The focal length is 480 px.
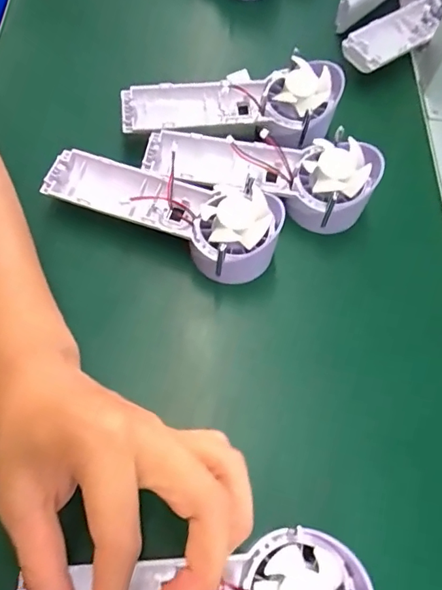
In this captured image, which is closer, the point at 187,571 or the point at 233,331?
the point at 187,571

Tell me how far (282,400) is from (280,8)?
0.402 m

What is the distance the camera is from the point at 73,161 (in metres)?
0.365

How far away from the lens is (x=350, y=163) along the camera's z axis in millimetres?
345

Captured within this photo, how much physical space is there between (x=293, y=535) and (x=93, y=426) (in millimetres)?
131

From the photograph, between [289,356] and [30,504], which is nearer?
[30,504]

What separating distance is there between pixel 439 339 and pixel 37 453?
0.337 m

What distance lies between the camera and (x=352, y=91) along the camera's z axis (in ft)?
1.402

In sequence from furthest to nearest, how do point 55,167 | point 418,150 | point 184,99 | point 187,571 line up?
point 418,150 → point 184,99 → point 55,167 → point 187,571

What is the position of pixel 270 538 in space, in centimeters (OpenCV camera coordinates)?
(2.7, 13.1, 26.0)

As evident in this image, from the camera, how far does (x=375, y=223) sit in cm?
46.6

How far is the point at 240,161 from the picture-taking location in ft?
1.236

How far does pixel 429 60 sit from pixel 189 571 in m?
0.470

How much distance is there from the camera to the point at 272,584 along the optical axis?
0.804ft

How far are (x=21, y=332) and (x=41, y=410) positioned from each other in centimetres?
6.5

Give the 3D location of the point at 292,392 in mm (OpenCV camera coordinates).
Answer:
(68, 92, 457)

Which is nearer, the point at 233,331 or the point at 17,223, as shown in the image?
the point at 17,223

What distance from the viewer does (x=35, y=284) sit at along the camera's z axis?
30.1 centimetres

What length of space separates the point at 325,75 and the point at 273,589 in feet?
1.147

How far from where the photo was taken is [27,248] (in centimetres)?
31.4

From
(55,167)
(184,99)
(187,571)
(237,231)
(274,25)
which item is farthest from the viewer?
(274,25)

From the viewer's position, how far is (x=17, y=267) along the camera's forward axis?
0.969ft

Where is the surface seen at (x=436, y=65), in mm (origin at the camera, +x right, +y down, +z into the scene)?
(203, -216, 455)
